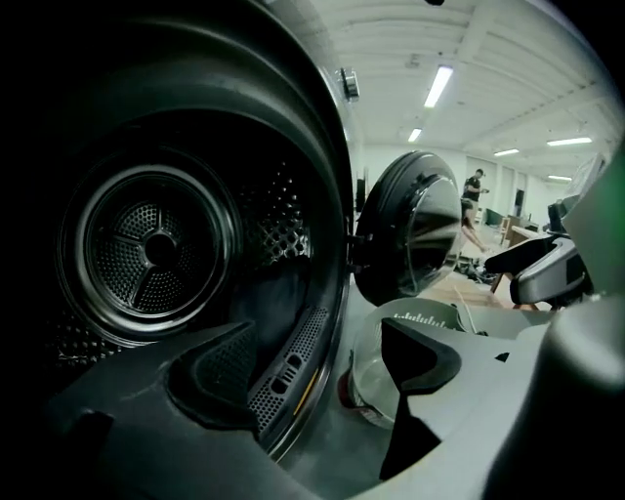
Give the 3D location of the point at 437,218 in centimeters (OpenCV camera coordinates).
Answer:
(30.7, -7.8, 31.0)

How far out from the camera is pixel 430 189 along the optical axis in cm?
26.2

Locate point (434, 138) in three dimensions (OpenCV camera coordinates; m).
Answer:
(3.775, -3.558, 3.290)

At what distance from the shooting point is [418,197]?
0.838 feet

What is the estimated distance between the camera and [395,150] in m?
4.336

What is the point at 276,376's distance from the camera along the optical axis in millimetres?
190

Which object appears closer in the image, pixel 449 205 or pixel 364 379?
pixel 449 205

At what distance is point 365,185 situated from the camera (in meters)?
2.697

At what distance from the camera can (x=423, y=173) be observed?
0.846ft

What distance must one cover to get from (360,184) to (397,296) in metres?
2.712

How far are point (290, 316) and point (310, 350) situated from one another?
80mm

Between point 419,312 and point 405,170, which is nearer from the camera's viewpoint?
point 405,170

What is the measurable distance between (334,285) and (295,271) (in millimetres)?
105

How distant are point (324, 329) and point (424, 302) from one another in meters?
0.310

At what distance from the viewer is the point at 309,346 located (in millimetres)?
252

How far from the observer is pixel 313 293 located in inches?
12.65

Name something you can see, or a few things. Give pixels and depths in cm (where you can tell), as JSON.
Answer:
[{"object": "drum", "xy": [146, 244]}, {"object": "perforated filter grille", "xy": [293, 356], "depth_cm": 22.6}]

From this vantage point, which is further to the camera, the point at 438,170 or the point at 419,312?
the point at 419,312
